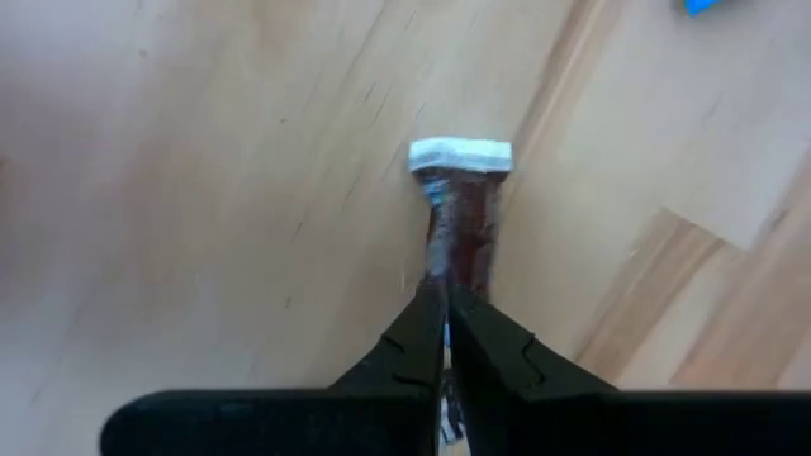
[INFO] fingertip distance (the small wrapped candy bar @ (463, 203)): 3cm
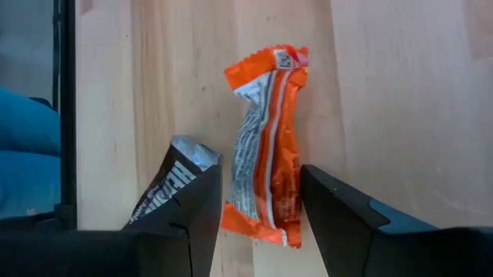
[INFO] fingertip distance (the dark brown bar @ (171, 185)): 5cm
